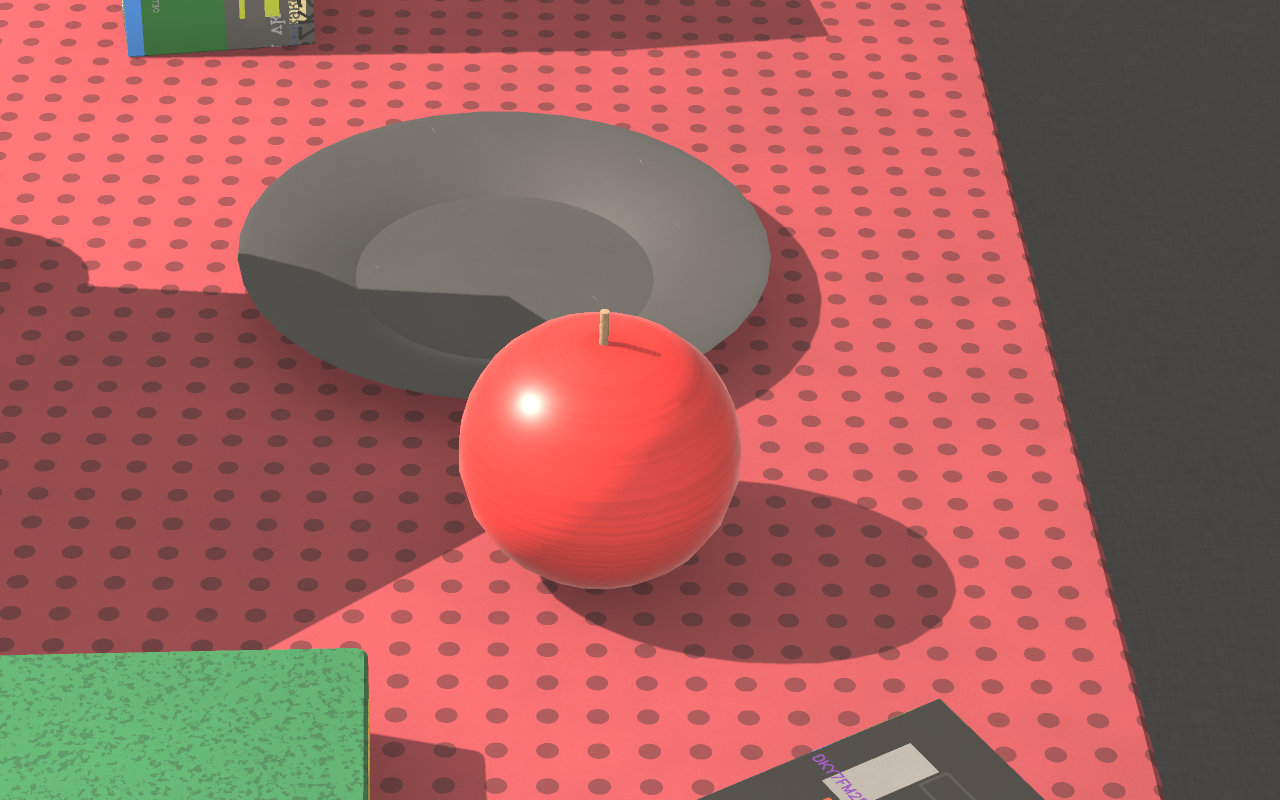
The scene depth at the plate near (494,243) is 93.0 centimeters.
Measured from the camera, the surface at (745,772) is 73.9 centimeters away.
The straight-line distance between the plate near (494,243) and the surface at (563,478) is 19.3 centimeters.
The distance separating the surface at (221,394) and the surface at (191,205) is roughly 10.8 centimeters.
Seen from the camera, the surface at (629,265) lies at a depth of 92.2 centimeters.
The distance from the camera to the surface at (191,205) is 95.0 centimeters.
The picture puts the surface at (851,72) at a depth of 103.8 centimeters.
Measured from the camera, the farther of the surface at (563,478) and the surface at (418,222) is the surface at (418,222).
